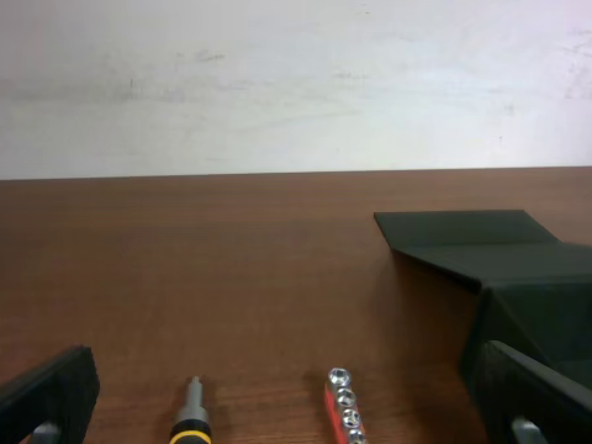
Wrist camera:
the surface at (225, 41) ↔ the surface at (443, 99) distance:
0.340 metres
camera range to the surface at (57, 37):
0.532 metres
distance from camera to the surface at (178, 218):
0.518 metres
the surface at (234, 287) depth value:
0.399 metres
farther from lens, the surface at (300, 146) or the surface at (225, 41):
the surface at (300, 146)
the surface at (416, 83) z-depth:
0.608 metres
